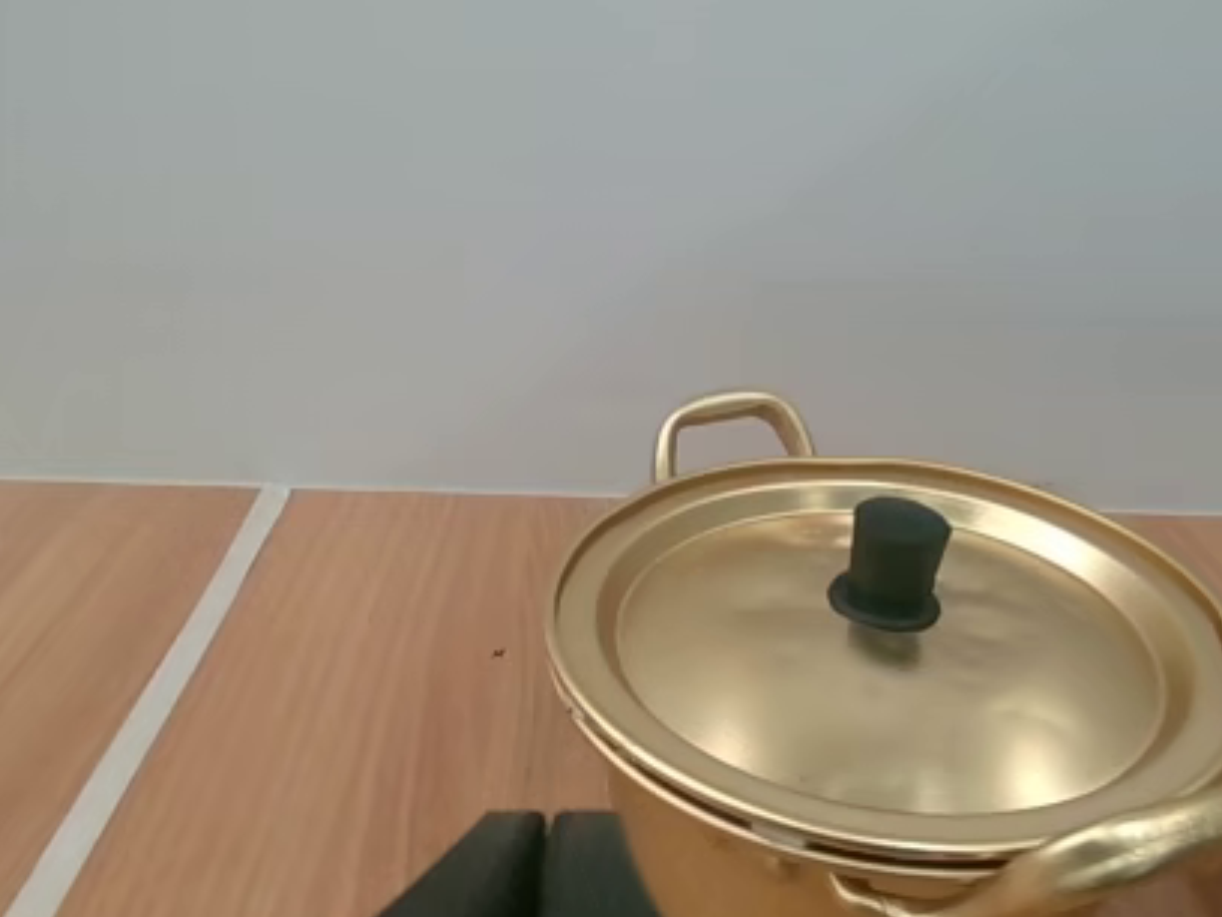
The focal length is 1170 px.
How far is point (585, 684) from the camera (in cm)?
26.2
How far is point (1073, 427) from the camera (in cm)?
48.5
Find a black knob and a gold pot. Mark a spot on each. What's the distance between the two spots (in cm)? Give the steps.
Black knob: at (888, 561), depth ≈ 27.3 cm
Gold pot: at (915, 738), depth ≈ 24.9 cm
Offset in the image plane ≈ 3.8 cm
Depth offset = 27.3 - 24.9 = 2.4 cm
Straight-line distance = √(offset in the image plane² + depth offset²) = √(3.8² + 2.4²) = 4.5 cm
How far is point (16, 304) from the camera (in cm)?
45.3
